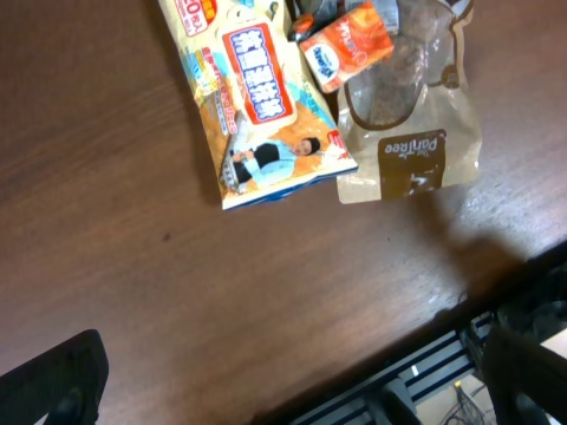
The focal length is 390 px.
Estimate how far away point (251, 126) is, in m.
0.352
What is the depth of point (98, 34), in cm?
35.2
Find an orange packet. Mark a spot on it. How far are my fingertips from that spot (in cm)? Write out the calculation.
Where the fingertips would meet: pixel (293, 349), depth ≈ 9.5 cm
Orange packet: pixel (352, 43), depth ≈ 35.4 cm
Forward = object depth − fingertip depth = 35.4 − 9.5 = 25.9 cm
Right of the fingertips ≈ 5.2 cm
Down from the fingertips ≈ -19.1 cm
Total distance = √(forward² + right² + down²) = √(25.9² + 5.2² + (-19.1)²) = 32.6 cm
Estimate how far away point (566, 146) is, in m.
0.461
